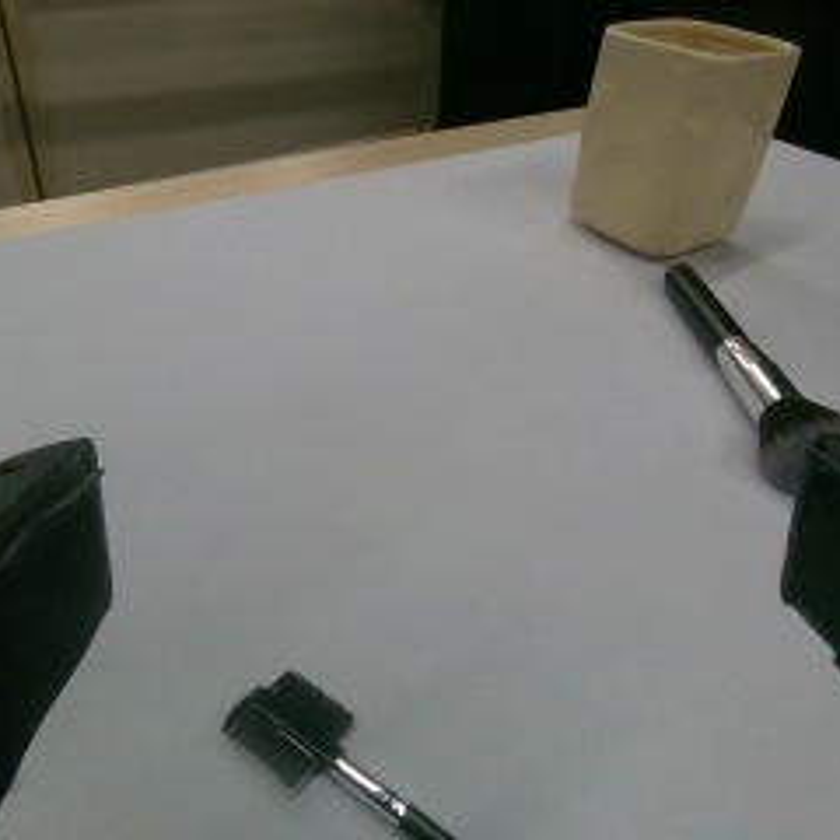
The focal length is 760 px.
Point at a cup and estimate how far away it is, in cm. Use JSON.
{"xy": [694, 78], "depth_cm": 36.7}
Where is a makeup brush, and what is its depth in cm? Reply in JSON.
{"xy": [796, 421], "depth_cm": 27.6}
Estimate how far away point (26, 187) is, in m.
1.442
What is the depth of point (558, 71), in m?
1.257
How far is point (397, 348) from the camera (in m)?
0.344
